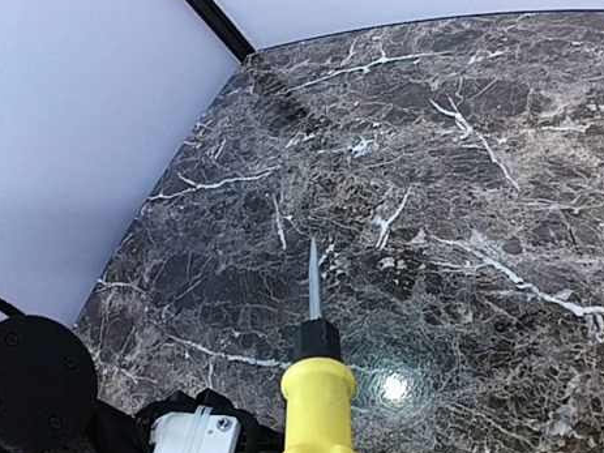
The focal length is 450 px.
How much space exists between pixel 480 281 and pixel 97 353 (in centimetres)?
51.5

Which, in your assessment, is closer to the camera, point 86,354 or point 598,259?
point 86,354

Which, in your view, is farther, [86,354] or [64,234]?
[64,234]

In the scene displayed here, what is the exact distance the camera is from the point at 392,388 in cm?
31.7

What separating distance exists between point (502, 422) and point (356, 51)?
53.1 centimetres

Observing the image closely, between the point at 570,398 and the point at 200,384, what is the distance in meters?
0.341

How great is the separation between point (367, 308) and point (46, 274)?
0.554 meters

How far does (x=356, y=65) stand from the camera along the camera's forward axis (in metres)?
0.595

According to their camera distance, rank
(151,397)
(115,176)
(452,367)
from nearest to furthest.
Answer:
(452,367) < (151,397) < (115,176)

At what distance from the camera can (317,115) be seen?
0.577 metres

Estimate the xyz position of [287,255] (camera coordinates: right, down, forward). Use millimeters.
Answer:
(-15, 30, 460)

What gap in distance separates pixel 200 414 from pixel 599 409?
0.811 feet

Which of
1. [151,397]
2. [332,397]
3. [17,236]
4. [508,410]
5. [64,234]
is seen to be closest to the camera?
[332,397]

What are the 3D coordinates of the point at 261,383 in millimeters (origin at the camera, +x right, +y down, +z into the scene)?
(-37, 141, 387)

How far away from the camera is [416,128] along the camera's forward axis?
460mm

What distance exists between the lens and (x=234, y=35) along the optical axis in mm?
842

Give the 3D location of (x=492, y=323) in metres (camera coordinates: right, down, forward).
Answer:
(0.140, 0.069, 0.301)

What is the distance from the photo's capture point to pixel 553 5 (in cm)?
46.5

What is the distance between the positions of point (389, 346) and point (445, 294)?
6.1 centimetres

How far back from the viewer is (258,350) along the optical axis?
410 millimetres

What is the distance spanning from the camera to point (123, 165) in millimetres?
741

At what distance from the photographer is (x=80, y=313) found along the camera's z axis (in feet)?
2.168

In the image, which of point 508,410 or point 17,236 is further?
point 17,236
